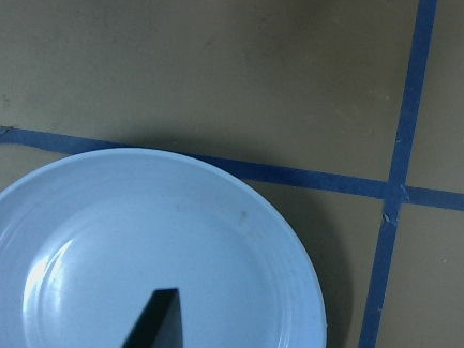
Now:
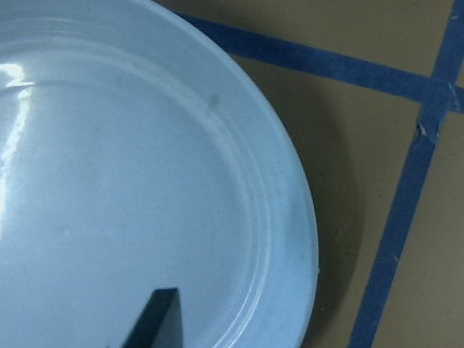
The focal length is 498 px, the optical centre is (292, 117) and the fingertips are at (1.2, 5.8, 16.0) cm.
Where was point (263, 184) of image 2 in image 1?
[281, 268]
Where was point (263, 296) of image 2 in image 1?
[289, 346]
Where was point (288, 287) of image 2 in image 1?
[307, 339]
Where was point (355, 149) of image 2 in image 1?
[342, 236]
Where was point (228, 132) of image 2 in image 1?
[254, 234]
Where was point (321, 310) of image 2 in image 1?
out of view
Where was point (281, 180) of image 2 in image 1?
[294, 264]
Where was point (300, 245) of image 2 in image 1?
[312, 308]
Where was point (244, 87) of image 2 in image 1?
[262, 205]
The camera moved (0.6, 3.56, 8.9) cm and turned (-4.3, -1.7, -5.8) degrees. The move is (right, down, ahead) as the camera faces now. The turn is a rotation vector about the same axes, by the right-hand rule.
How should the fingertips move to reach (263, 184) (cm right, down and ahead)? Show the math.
In image 1: (281, 268)
Lens distortion: small
Corrected for the turn = (281, 268) rotated by (4.3, 1.7, 5.8) degrees = (283, 227)
Disparity in y = 227 − 184 = 43 px
Pixels from centre = 227 − 117 = 110 px
Depth = (focal length × move down − pixels from centre × move ahead) ÷ disparity = (498 × 3.56 − 110 × 8.9) ÷ 43 = (1772.88 − 979) ÷ 43 = 793.88 ÷ 43 = 18.5 cm
Right of the camera = (x − centre x) × depth ÷ focal length = (263 − 292) × 18.5 ÷ 498 = -1.1 cm
Down from the camera = (y − centre y) × depth ÷ focal length = (184 − 117) × 18.5 ÷ 498 = 2.5 cm
From the fingertips = (right, down, depth) − fingertips = (-1.1, 2.5, 18.5) − (1.2, 5.8, 16.0) = (-2.3, -3.3, 2.5) cm
If I closed now, would that point be between the fingertips? no
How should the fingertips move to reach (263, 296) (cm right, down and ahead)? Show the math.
In image 1: (289, 346)
Lens distortion: small
Corrected for the turn = (289, 346) rotated by (4.3, 1.7, 5.8) degrees = (283, 301)
Disparity in x = 283 − 263 = 20 px
Pixels from centre = 283 − 292 = -9 px
Depth = (focal length × move right − pixels from centre × move ahead) ÷ disparity = (498 × 0.6 − (-9) × 8.9) ÷ 20 = (298.8 − (-80.1)) ÷ 20 = 378.9 ÷ 20 = 18.9 cm
Right of the camera = (x − centre x) × depth ÷ focal length = (263 − 292) × 18.9 ÷ 498 = -1.1 cm
Down from the camera = (y − centre y) × depth ÷ focal length = (296 − 117) × 18.9 ÷ 498 = 6.8 cm
From the fingertips = (right, down, depth) − fingertips = (-1.1, 6.8, 18.9) − (1.2, 5.8, 16.0) = (-2.3, 1.0, 2.9) cm
If I closed now, would that point be between the fingertips? no
